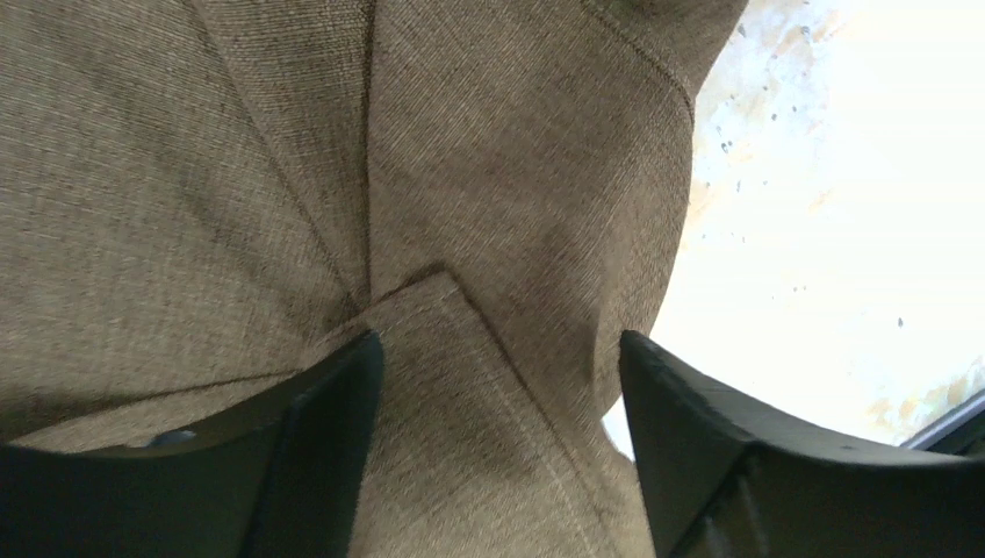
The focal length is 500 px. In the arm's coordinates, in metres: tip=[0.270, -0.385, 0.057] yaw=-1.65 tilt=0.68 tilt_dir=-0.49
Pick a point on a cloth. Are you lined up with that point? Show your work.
Cloth: pixel (302, 171)
Spot straight below the gripper: (489, 330)
Error right in the picture: about -0.052 m
Error up in the picture: about 0.049 m
Picture right, in the arm's axes = (cos(yaw), sin(yaw)) = (cos(-1.65), sin(-1.65)) = (-0.079, -0.997)
Picture up, in the arm's axes = (-sin(yaw), cos(yaw)) = (0.997, -0.079)
Move = error right * picture right + error up * picture up = -0.052 * (-0.079, -0.997) + 0.049 * (0.997, -0.079) = (0.053, 0.048) m
New position = tip + move = (0.270, -0.385) + (0.053, 0.048) = (0.323, -0.337) m
Length of the move = sqrt(0.053^2 + 0.048^2) = 0.072 m
Lined up (within 0.02 m)? 0.072 >= 0.02, so no
